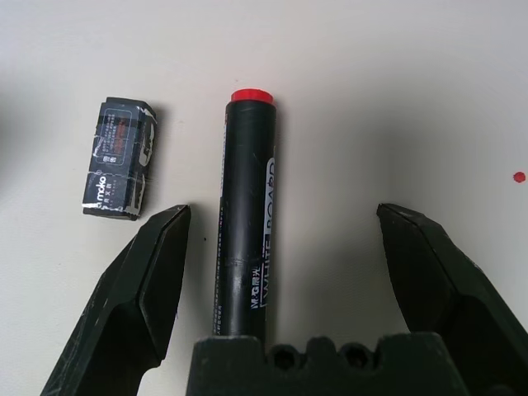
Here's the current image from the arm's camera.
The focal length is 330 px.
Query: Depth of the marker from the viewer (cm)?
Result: ~11.0 cm
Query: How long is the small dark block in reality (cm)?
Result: ~4.3 cm
